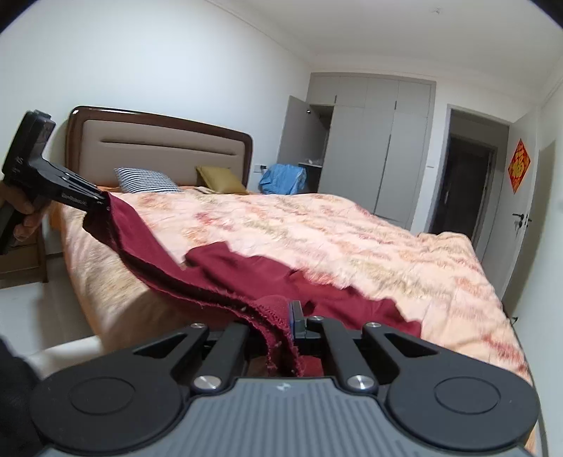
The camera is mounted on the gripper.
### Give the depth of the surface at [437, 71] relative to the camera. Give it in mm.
2220 mm

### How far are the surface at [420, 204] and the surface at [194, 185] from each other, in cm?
241.9 cm

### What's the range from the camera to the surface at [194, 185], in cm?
210.0 cm

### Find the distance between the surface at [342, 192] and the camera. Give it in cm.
320.7 cm

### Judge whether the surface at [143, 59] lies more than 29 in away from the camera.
yes

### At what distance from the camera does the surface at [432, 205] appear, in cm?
263.3 cm

